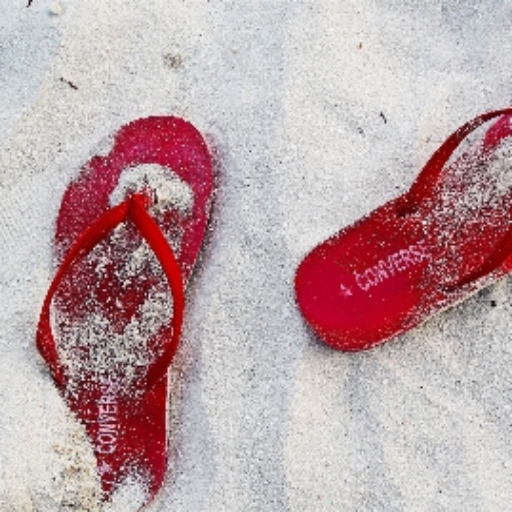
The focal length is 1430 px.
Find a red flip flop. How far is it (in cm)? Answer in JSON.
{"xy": [128, 292], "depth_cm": 90.9}
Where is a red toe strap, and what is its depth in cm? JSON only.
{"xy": [84, 248], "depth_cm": 85.1}
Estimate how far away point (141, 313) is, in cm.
90.3
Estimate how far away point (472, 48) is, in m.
0.941
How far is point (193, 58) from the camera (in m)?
0.959
